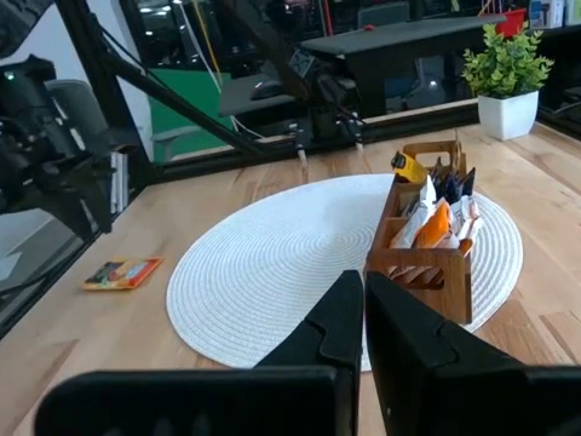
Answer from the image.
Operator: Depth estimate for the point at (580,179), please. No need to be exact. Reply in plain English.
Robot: The depth at the point at (580,179) is 436 millimetres.
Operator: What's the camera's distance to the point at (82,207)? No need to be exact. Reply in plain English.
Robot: Seen from the camera, the point at (82,207) lies at a depth of 483 millimetres.
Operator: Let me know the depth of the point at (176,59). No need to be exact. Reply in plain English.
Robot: From where the picture was taken, the point at (176,59) is about 3757 millimetres away.
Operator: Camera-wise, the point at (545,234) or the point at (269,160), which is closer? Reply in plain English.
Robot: Of the point at (269,160) and the point at (545,234), the one nearer the lens is the point at (545,234).
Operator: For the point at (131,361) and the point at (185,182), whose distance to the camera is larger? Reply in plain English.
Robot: Given the point at (131,361) and the point at (185,182), the farther one from the lens is the point at (185,182).
